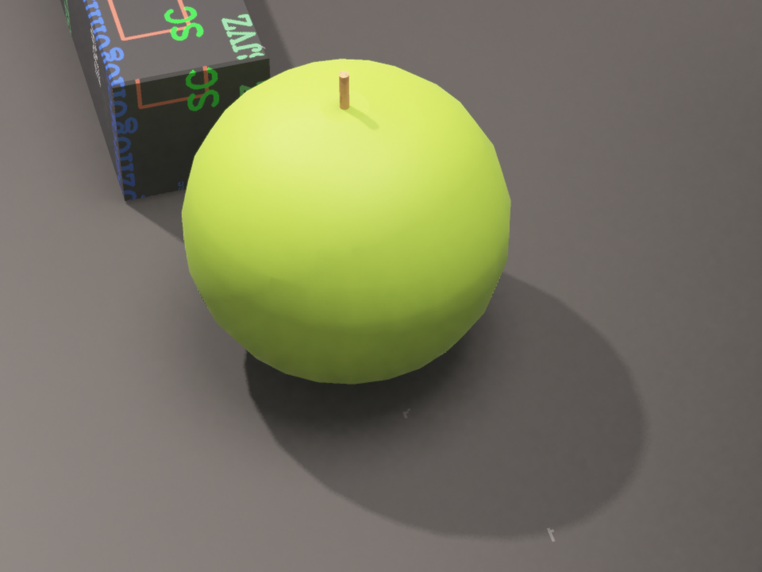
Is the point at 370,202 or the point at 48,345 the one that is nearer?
the point at 370,202

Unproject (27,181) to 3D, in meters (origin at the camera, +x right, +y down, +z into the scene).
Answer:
(-0.101, -0.030, 0.675)

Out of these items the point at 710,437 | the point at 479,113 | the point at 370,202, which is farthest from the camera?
the point at 479,113

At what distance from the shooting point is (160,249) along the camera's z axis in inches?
25.78

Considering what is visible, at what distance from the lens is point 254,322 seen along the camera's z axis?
0.582m

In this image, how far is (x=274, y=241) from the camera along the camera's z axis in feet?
1.866

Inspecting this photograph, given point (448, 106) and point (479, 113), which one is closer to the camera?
point (448, 106)

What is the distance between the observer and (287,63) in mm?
711

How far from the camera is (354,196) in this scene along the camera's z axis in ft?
1.856

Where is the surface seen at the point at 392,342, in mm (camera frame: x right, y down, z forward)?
(3, 14, 580)

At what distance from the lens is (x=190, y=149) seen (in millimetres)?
662

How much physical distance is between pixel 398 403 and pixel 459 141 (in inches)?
2.92

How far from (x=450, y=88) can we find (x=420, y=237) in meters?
0.142

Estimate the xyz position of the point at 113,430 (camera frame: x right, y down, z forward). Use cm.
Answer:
(-6.8, 3.7, 60.8)

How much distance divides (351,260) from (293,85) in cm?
5.1

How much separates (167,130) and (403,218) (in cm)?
11.1

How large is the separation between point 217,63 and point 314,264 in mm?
99

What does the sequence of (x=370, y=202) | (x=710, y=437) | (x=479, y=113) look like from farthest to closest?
(x=479, y=113) → (x=710, y=437) → (x=370, y=202)

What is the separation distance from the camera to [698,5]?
0.730 metres

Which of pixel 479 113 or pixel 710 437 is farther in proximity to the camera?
pixel 479 113

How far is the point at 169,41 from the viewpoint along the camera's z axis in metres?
0.651

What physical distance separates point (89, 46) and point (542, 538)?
7.92 inches

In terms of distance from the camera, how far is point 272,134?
57.6 cm
